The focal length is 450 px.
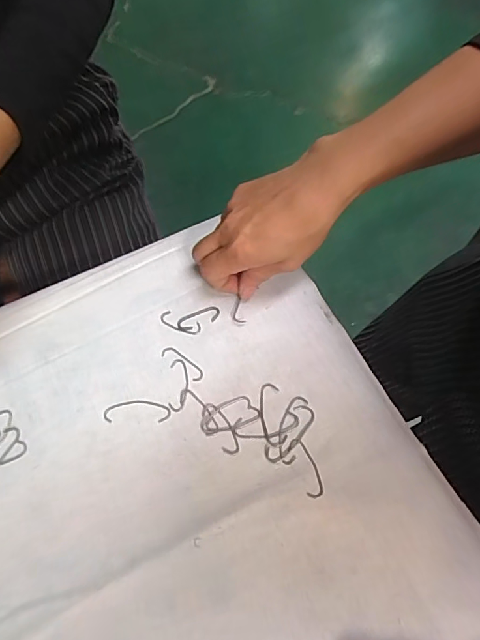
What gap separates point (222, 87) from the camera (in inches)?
68.14

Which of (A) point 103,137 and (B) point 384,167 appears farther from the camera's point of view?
(A) point 103,137

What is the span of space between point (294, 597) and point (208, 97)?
1729 millimetres

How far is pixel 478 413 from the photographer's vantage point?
43.8cm

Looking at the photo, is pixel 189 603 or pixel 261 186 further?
pixel 261 186

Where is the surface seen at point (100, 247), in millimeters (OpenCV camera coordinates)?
(-148, -77, 484)

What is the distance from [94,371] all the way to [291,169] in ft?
0.69

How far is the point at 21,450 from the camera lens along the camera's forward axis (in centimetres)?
32.8

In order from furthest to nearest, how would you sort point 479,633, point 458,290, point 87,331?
point 458,290 > point 87,331 > point 479,633

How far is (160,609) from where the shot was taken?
0.29m

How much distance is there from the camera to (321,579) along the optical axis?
288mm

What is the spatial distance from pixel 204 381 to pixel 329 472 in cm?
11.1

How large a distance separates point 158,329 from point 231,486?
134 mm

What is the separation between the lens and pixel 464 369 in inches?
18.07

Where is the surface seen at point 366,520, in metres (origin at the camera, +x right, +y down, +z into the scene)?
(0.084, 0.133, 0.301)

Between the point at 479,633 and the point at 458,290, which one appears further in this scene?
the point at 458,290

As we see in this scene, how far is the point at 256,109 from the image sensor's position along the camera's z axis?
1.69 meters

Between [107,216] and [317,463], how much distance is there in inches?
13.39

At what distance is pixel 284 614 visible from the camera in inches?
11.01

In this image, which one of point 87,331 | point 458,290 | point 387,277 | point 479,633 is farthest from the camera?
point 387,277

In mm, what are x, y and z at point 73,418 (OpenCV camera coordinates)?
(-124, 73, 337)

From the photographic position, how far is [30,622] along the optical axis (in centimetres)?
28.2

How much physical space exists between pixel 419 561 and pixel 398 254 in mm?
1063
